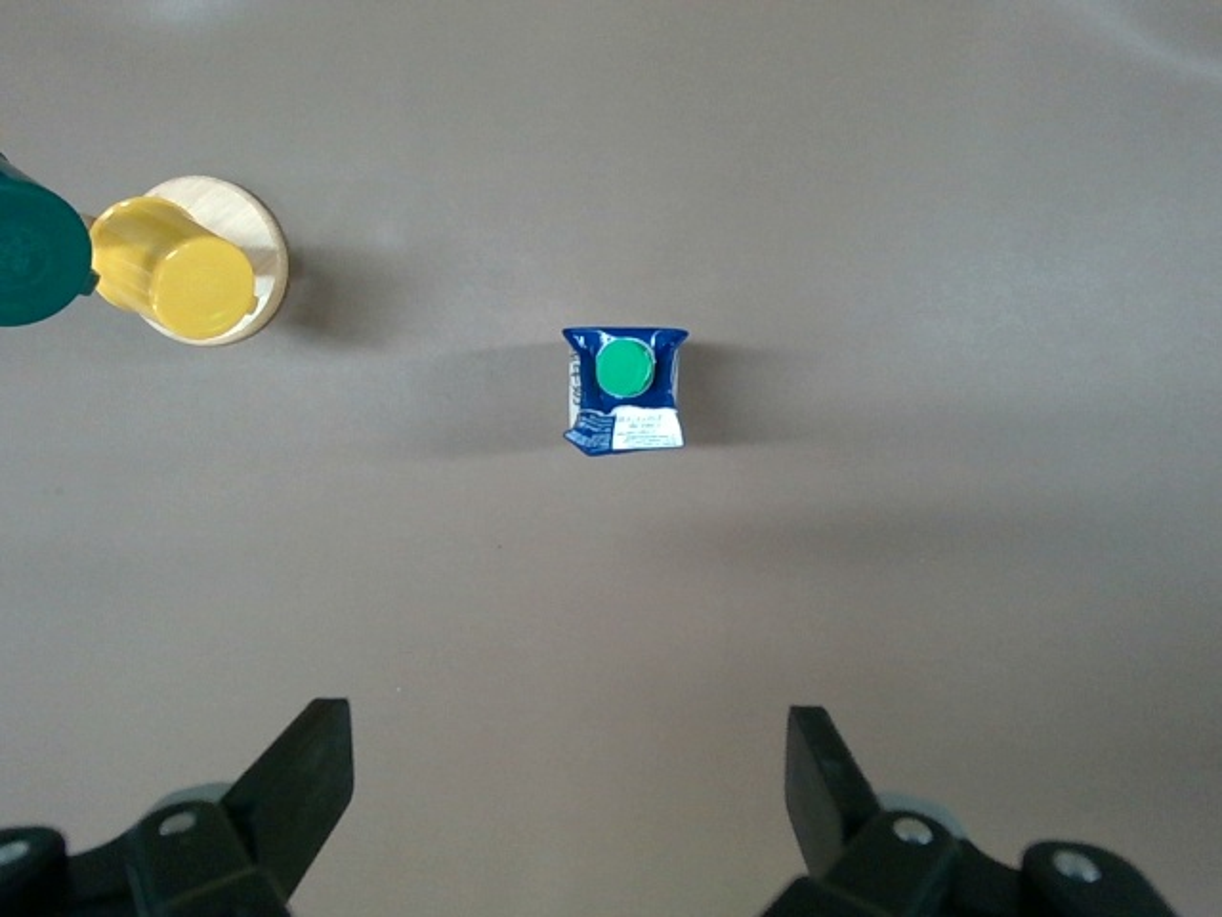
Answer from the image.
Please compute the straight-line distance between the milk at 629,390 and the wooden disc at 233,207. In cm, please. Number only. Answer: 39.2
